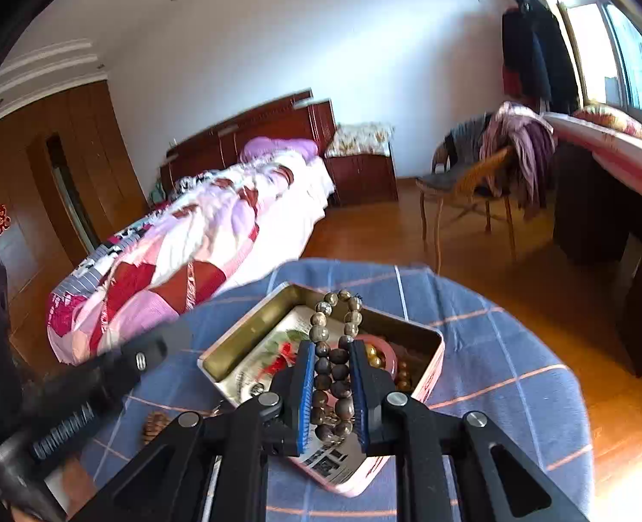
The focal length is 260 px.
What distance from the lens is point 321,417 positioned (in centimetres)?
10.1

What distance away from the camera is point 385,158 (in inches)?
72.39

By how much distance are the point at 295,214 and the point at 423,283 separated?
1.15 meters

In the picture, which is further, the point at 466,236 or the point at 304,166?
the point at 304,166

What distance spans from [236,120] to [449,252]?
2133mm

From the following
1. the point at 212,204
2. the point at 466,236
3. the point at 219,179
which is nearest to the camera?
the point at 212,204

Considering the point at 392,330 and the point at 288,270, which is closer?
the point at 392,330

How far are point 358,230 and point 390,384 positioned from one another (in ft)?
5.64

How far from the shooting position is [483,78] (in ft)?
4.99

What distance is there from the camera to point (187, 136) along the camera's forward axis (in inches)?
95.09

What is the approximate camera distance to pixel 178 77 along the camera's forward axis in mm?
2029

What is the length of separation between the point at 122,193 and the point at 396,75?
130.84 inches

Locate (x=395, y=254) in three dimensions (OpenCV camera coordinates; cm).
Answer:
(41.8, -4.1, 144.0)

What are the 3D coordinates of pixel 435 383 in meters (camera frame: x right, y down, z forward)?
(0.102, 0.107, 0.200)

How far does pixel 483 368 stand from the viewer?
0.19 meters

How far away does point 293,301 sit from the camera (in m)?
0.33

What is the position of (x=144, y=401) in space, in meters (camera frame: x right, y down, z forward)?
(-0.236, 0.179, 0.254)

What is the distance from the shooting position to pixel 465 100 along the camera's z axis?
168.7 cm

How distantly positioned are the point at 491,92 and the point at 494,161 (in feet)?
5.28

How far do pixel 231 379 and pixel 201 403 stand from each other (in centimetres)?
4.8

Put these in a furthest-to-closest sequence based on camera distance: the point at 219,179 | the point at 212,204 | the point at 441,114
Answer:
the point at 441,114
the point at 219,179
the point at 212,204

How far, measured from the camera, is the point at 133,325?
53.6cm

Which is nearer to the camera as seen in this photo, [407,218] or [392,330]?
[392,330]
